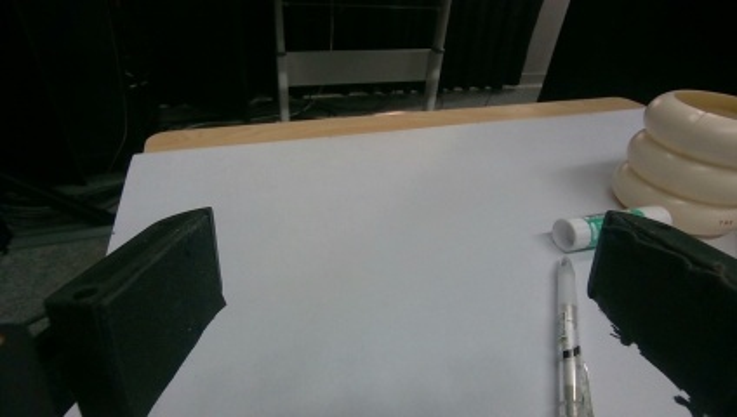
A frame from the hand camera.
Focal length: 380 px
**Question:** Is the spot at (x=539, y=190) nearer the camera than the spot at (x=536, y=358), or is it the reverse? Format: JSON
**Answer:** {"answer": "spot at (x=536, y=358)"}

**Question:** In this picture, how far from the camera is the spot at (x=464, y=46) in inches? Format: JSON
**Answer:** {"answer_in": 91.6}

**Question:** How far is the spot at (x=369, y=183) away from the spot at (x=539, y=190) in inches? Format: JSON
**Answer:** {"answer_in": 6.5}

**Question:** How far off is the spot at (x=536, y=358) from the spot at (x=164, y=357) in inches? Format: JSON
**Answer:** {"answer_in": 8.1}

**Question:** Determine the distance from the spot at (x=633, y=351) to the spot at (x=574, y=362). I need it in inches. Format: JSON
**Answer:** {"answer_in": 1.9}

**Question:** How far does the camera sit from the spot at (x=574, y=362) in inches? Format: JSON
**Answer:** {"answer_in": 8.0}

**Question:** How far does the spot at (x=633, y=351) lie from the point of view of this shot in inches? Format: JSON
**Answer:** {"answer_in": 8.7}

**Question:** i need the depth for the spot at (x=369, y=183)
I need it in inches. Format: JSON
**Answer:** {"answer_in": 14.0}

